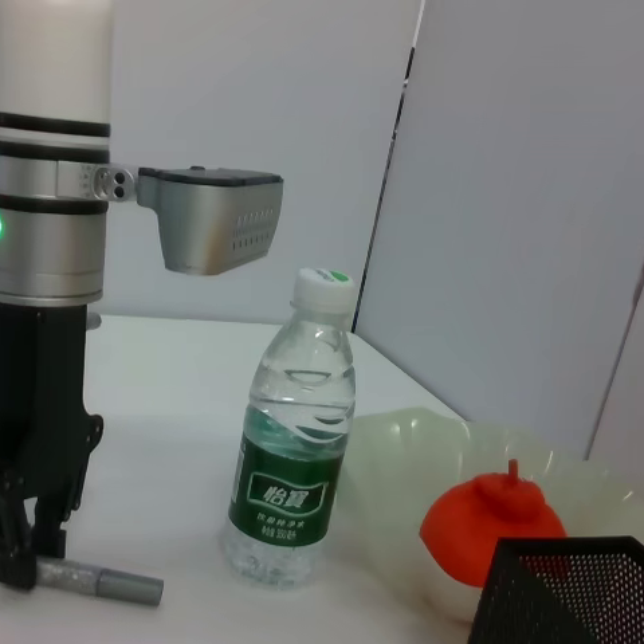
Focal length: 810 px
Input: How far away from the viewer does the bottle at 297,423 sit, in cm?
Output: approx. 43.3 cm
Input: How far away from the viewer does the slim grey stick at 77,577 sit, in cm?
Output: approx. 42.3 cm
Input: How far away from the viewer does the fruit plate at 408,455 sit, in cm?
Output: approx. 58.7 cm
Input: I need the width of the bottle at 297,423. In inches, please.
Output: approx. 2.2 in
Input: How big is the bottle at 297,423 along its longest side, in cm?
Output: approx. 17.9 cm
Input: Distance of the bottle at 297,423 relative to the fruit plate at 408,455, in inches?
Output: approx. 7.1 in
